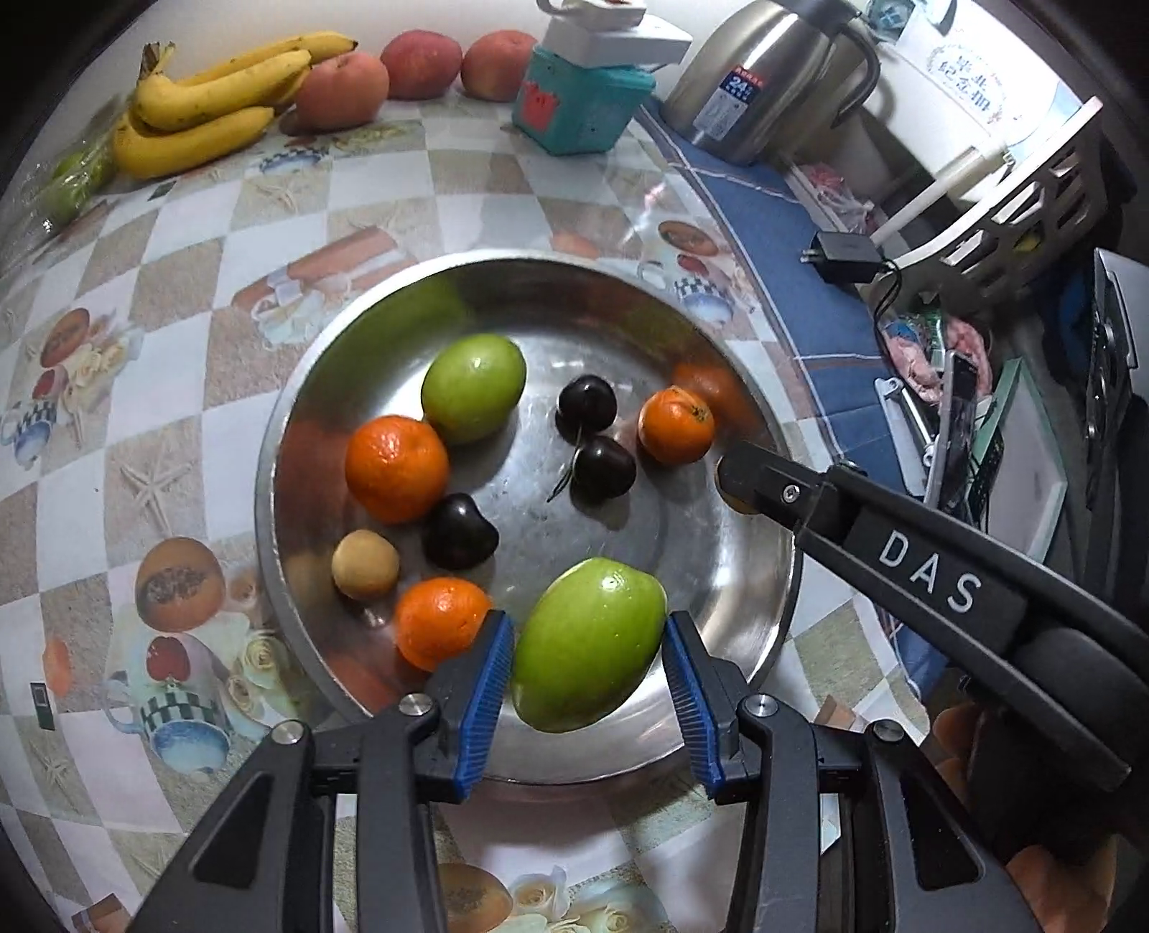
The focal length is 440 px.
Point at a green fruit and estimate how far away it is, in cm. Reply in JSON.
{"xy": [588, 643], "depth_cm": 10.6}
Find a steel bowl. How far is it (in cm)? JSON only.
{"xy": [576, 319], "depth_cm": 21.3}
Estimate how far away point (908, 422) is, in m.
0.33
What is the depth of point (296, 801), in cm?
4.8
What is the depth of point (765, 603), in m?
0.20
